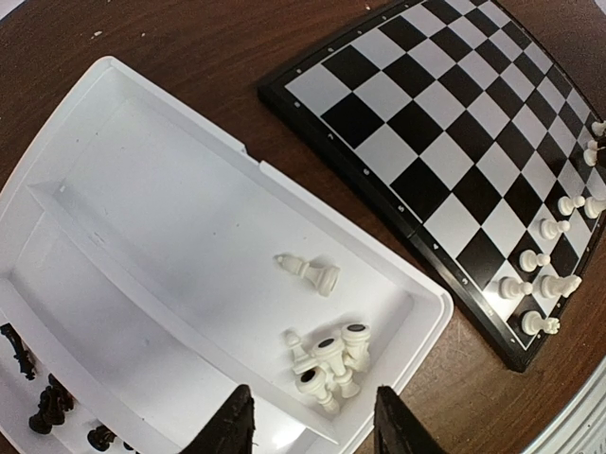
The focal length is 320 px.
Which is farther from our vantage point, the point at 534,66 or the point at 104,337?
the point at 534,66

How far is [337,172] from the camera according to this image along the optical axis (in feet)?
0.668

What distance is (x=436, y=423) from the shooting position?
0.635 ft

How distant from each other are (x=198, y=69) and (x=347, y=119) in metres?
0.122

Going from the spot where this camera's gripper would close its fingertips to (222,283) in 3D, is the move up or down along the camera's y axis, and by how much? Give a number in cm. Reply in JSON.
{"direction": "up", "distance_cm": 2.4}

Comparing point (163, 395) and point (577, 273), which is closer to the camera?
point (163, 395)

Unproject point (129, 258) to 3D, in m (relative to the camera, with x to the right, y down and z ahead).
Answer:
(-0.120, 0.015, 0.187)

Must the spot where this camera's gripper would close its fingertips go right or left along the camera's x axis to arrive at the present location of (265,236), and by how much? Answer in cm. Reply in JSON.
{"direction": "left", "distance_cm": 3.0}

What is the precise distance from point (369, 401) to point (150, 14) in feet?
1.148

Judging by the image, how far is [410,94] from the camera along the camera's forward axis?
0.206 metres

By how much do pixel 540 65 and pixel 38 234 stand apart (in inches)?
18.42

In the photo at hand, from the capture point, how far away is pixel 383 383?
0.546ft

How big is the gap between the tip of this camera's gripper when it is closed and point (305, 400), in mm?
102

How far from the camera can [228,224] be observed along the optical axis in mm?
196

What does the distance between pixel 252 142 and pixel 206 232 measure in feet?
0.223

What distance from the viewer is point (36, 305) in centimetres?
17.4

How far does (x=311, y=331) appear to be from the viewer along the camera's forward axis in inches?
7.53

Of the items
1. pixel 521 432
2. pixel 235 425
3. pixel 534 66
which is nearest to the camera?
pixel 235 425

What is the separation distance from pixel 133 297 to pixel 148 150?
0.335 ft

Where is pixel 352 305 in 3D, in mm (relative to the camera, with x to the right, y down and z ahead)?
(26, 43, 196)

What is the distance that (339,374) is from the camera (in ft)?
0.587

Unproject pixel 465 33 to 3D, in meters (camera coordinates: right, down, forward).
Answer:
(0.137, -0.181, 0.222)

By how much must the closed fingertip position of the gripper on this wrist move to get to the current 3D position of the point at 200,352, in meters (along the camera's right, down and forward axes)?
(-0.061, 0.010, 0.065)

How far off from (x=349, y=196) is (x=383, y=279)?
2.31 inches

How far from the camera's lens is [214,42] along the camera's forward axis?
21.6 centimetres

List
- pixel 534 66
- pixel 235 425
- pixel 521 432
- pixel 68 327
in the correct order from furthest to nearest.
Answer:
pixel 534 66
pixel 521 432
pixel 68 327
pixel 235 425
